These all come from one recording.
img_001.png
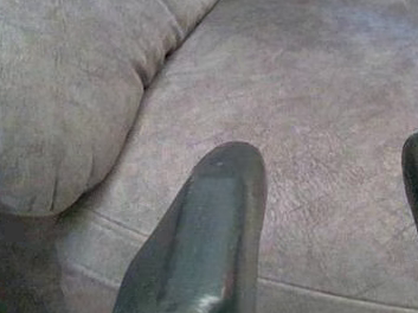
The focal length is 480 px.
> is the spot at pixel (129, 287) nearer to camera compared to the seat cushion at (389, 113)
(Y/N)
Y
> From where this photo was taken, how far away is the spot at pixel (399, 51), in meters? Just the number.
0.40
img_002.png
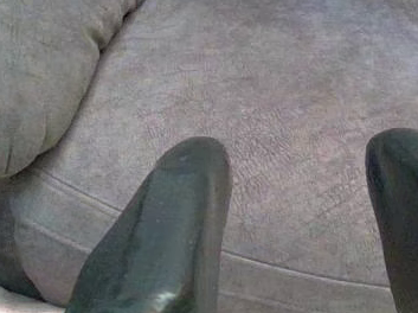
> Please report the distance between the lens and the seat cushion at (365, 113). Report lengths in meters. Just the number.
0.38
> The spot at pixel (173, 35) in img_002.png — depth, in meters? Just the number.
0.43
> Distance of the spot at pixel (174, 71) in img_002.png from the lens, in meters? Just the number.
0.40
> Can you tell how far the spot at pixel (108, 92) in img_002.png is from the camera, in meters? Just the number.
0.39
